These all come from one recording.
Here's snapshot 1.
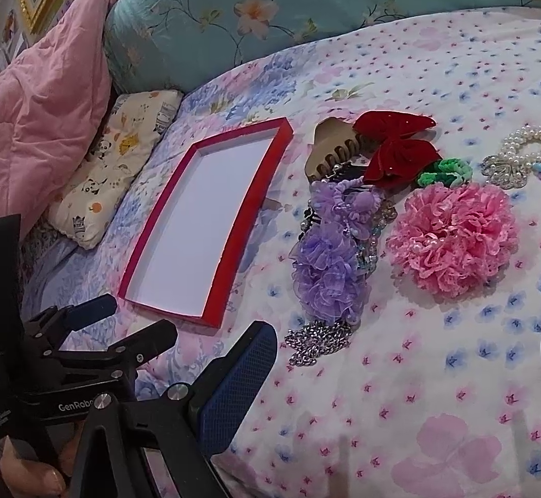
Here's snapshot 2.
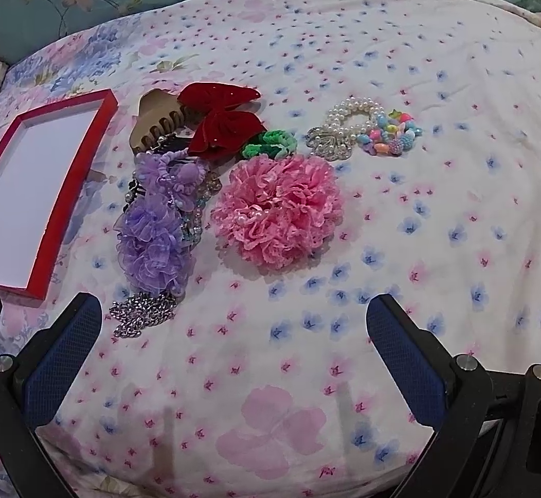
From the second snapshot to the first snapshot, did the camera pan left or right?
left
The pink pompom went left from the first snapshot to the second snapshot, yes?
yes
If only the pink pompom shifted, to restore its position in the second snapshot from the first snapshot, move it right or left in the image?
left
